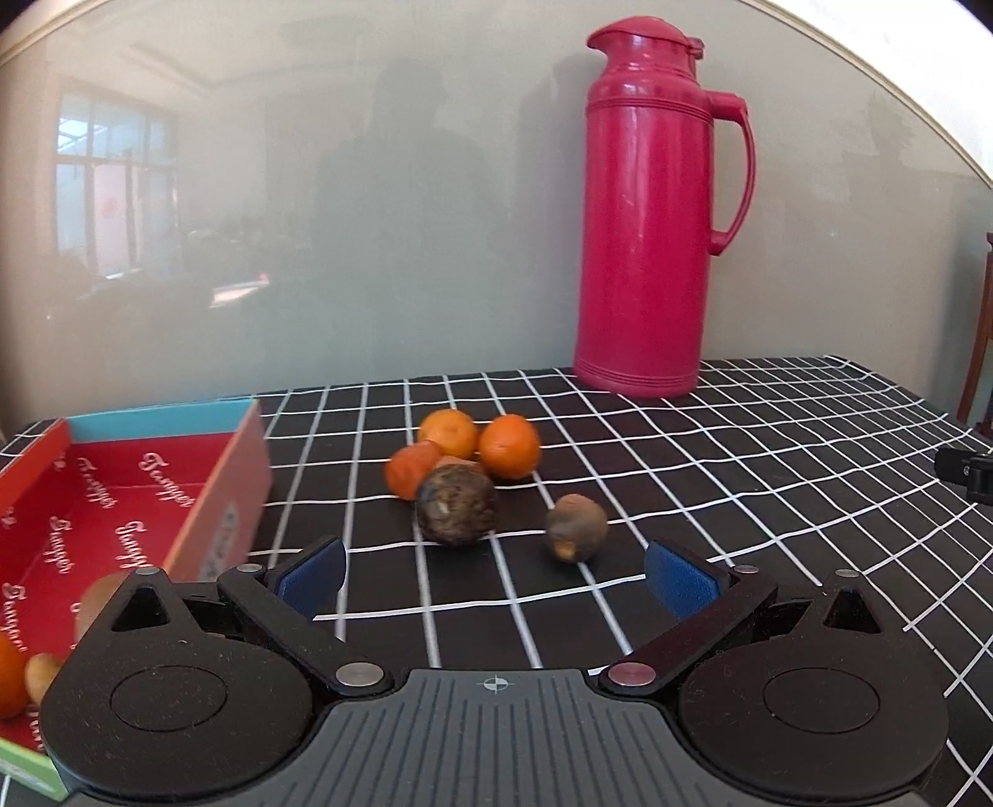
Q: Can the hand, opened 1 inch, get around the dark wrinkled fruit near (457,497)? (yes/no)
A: No.
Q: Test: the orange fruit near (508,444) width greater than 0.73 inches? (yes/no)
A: Yes.
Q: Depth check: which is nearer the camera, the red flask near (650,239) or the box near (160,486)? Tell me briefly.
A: Closer: the box
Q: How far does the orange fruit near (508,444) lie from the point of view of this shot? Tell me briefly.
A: I'd say 10.7 inches.
